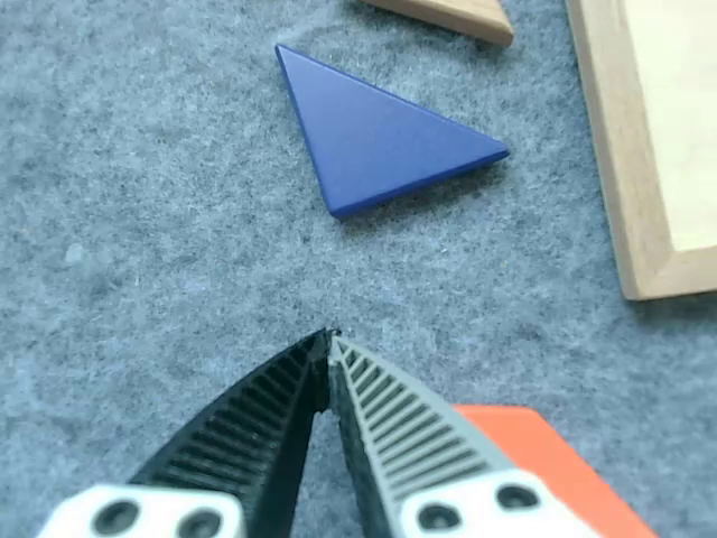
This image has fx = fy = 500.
| lens-to-surface at (219, 61) distance | 141 mm. |
| the dark blue triangle at pixel (374, 141) camera distance | 125 mm. |
| the surface at (322, 308) camera range | 133 mm. |
| the surface at (219, 61)–the surface at (322, 308) distance | 74 mm. |
| the surface at (332, 342) distance to camera | 121 mm. |
| the surface at (509, 77) / the dark blue triangle at pixel (374, 141) distance | 39 mm. |
